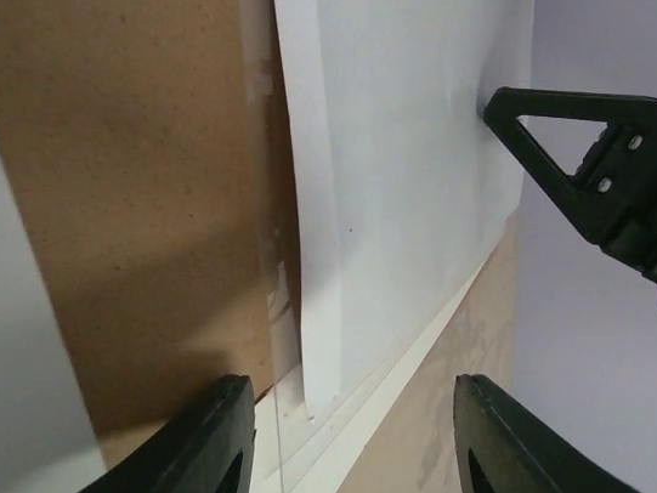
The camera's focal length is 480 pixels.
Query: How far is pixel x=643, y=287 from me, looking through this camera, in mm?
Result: 420
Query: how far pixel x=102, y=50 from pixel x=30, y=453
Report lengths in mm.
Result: 56
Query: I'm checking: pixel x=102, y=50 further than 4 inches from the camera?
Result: no
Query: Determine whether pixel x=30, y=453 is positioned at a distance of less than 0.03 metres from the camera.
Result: no
